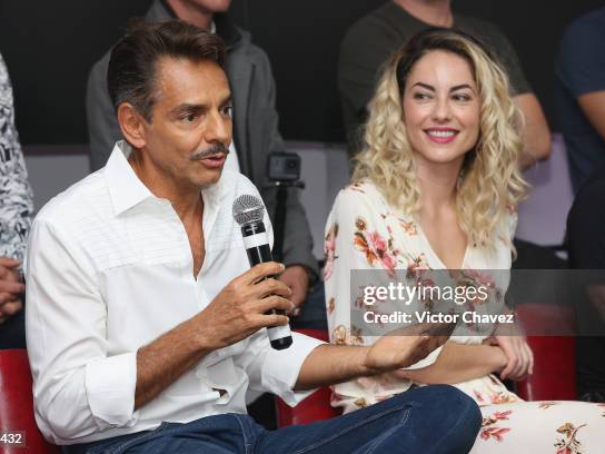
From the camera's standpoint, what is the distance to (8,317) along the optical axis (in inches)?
220

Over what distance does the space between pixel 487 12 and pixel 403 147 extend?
266 cm

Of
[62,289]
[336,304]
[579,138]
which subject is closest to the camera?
[62,289]

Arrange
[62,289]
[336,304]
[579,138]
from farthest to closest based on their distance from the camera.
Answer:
[579,138] > [336,304] > [62,289]

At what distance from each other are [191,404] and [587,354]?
1630mm

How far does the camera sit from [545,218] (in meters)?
8.35

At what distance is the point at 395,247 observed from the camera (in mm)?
5428

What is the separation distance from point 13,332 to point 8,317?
5 cm

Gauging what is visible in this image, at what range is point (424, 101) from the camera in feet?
19.4

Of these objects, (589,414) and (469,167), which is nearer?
(589,414)

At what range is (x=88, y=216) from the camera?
14.7 feet

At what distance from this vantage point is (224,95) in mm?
4659

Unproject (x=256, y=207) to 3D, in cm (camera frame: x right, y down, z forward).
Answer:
(-8, -4, 423)

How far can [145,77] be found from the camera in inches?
182

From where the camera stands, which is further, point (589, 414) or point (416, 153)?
point (416, 153)

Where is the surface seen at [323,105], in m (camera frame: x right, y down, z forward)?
(0.07, -0.42, 7.94)

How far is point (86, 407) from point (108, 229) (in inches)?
16.2

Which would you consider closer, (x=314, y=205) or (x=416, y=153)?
(x=416, y=153)

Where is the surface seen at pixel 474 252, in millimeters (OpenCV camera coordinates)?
(424, 62, 5738)

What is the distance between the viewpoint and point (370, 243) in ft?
17.6

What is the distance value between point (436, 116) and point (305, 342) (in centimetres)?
112

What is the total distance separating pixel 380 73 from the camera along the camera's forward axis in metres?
6.82

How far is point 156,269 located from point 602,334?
160 cm
